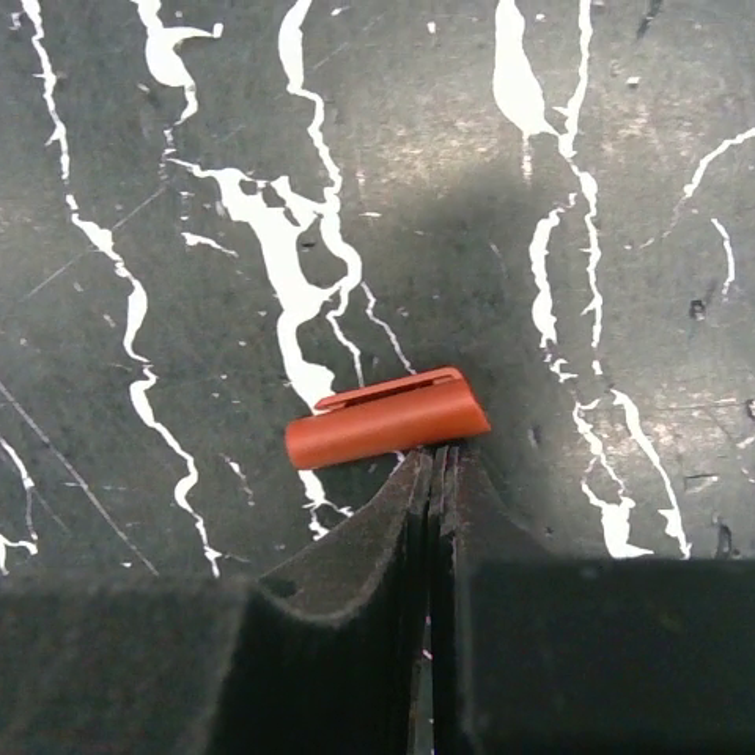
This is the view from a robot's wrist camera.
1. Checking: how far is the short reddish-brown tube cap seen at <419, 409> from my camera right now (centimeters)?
13.9 centimeters
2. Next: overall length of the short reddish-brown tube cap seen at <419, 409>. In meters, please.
0.041 meters
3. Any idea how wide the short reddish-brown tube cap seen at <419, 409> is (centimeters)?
1.5 centimeters
